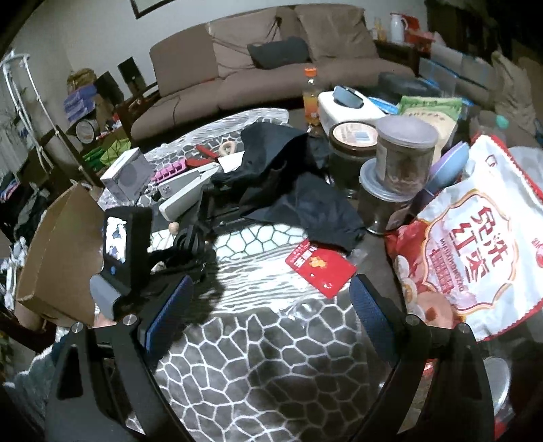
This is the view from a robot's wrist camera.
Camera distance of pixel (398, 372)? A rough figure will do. Looks like 0.05 m.
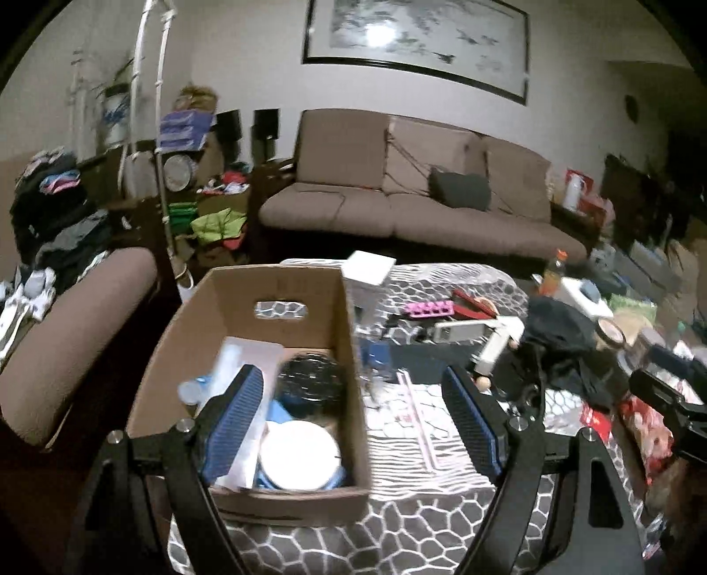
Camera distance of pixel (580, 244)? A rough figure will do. Looks like 1.22 m.
